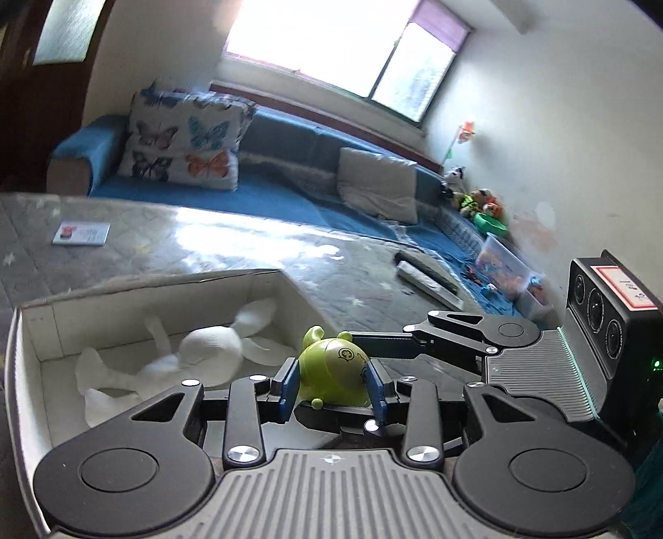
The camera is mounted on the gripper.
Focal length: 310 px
Q1. Out of the spot at pixel (482, 328) and the spot at pixel (521, 309), which one is the farther away?
A1. the spot at pixel (521, 309)

Q2. Quick one: depth of the spot at pixel (444, 241)?
A2. about 2.07 m

Q3. How far back from the lens is the spot at pixel (478, 74)?
A3. about 2.07 m

Q4. From the camera, how far is the spot at pixel (173, 185)?
A4. about 1.21 m

Q5. I'm wondering how far the spot at pixel (102, 130) is from the spot at pixel (444, 241).
A5. about 2.16 m

Q6. camera to the spot at pixel (238, 78) distance pls
A6. about 1.82 m

